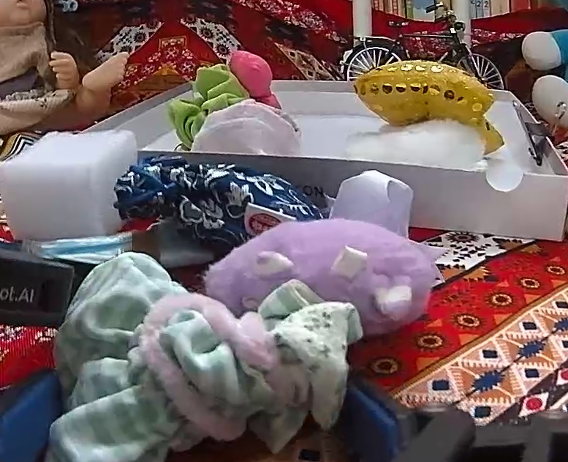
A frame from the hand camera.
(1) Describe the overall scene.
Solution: A variety of soft items, including bundled fabrics and a fuzzy purple object, lie on a red patterned cloth. Behind them is a shallow white tray holding several more items, including a shiny gold one. A doll and a small model bicycle are visible in the background.
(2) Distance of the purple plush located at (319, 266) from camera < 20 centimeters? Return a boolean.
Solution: true
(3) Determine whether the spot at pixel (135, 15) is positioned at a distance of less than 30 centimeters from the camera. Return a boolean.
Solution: false
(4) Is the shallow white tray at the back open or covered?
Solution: It is open at the top, with items resting inside.
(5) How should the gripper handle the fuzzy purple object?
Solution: Close gently around its soft body, avoiding the small pale tabs sticking out of it.
